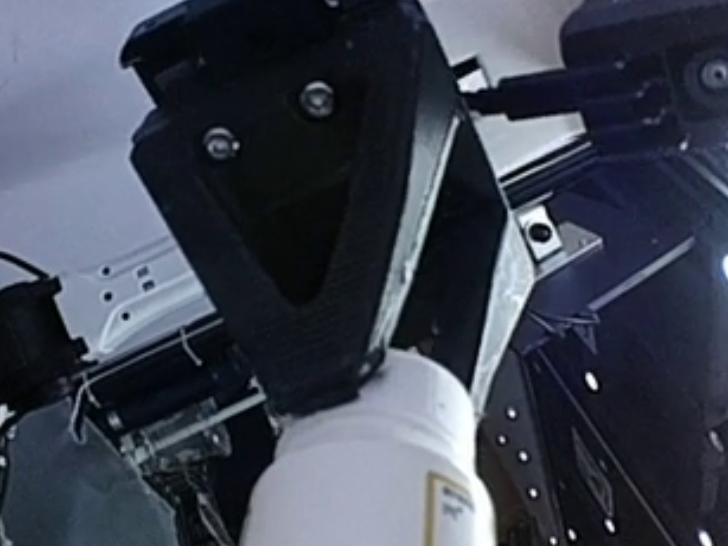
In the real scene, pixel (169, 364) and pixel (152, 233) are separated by 16.4 cm, point to point.
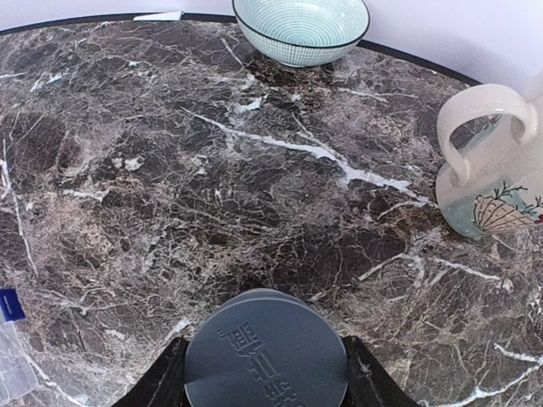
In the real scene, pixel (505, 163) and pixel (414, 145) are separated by 10.6 cm, point to point.
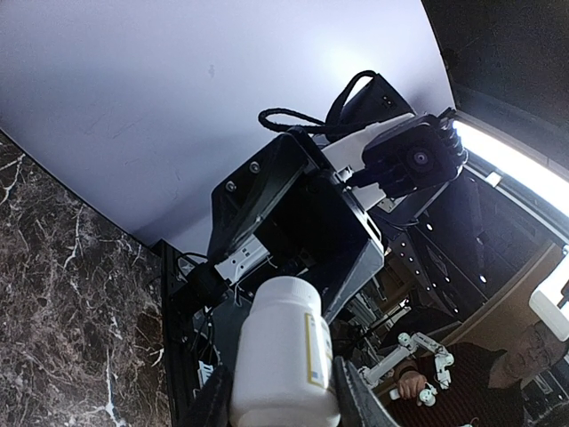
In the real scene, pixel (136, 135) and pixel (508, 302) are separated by 270.1 cm, point to point.
